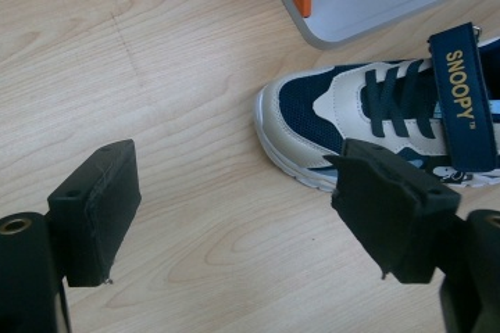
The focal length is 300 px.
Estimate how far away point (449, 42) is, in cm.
17.3
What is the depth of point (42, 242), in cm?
6.5
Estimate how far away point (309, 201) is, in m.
0.239
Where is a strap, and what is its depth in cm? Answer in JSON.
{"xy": [464, 97], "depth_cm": 16.5}
